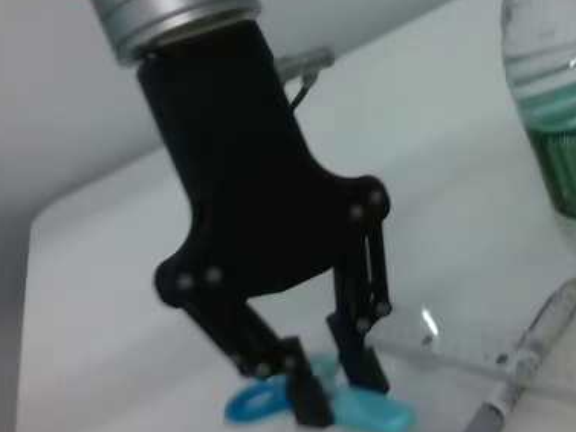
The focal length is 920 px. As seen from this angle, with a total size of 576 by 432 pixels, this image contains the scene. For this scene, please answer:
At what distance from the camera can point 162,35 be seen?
11.76 inches

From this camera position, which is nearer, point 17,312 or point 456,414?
point 456,414

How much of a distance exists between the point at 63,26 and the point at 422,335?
1.574ft

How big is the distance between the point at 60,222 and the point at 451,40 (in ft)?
1.172

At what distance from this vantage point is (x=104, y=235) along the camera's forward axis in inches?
28.71

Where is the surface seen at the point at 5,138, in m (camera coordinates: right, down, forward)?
(-0.243, -0.068, 0.827)

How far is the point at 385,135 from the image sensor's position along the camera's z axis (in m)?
0.669

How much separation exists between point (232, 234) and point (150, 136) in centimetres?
55.6

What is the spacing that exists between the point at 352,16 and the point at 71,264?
34.3 cm

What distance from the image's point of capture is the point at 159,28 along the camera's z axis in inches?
11.71

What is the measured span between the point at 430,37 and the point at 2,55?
36.2 centimetres

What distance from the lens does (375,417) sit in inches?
14.34

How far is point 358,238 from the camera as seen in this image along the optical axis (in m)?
0.334

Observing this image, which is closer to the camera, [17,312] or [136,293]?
[136,293]

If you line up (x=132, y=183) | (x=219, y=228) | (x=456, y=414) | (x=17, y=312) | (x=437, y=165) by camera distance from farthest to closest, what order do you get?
(x=17, y=312), (x=132, y=183), (x=437, y=165), (x=456, y=414), (x=219, y=228)

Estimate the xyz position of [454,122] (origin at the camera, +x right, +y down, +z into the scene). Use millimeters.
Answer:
(117, -65, 641)

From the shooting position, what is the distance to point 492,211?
534 millimetres

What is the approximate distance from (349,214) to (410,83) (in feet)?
1.378

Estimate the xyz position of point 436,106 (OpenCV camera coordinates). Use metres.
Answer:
(0.109, -0.081, 0.674)

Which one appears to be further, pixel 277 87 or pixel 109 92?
pixel 109 92

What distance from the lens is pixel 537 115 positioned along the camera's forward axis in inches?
16.58

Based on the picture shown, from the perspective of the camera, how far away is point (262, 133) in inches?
12.31

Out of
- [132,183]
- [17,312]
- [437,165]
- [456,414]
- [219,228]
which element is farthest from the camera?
[17,312]
